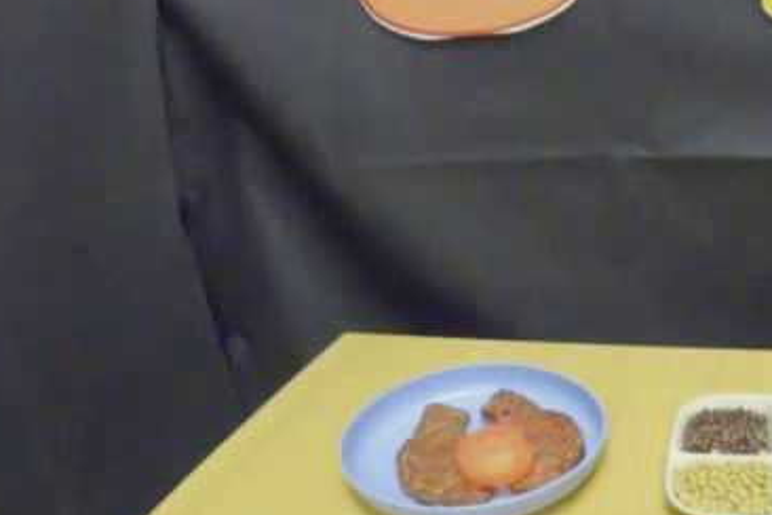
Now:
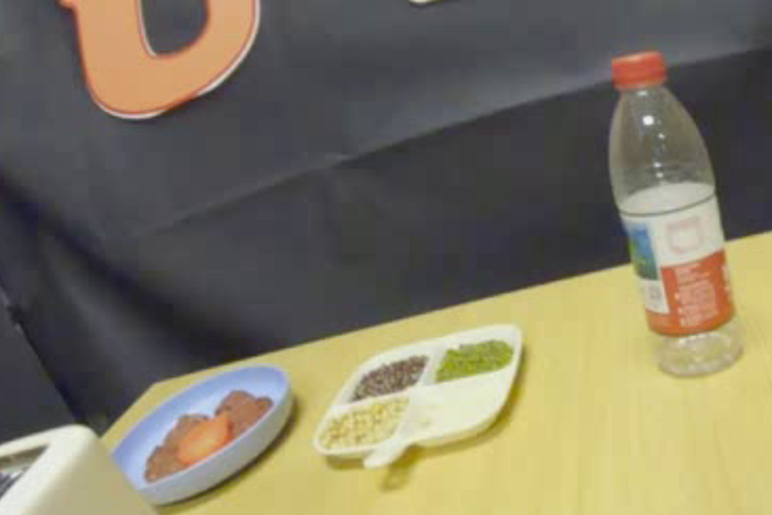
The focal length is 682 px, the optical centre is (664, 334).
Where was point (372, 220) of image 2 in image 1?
[664, 233]
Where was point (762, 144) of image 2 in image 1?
out of view
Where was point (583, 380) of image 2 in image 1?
out of view
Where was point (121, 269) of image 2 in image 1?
[328, 202]
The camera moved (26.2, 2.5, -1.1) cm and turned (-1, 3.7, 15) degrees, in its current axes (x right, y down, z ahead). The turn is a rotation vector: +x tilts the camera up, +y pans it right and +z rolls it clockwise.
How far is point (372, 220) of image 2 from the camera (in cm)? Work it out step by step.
Same point in image 1: (664, 233)
Lens distortion: too large to triangulate
Depth ≈ 73.7 cm
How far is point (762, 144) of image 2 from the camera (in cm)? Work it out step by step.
Same point in image 1: out of view, so can't triangulate
Depth ≈ 76.1 cm
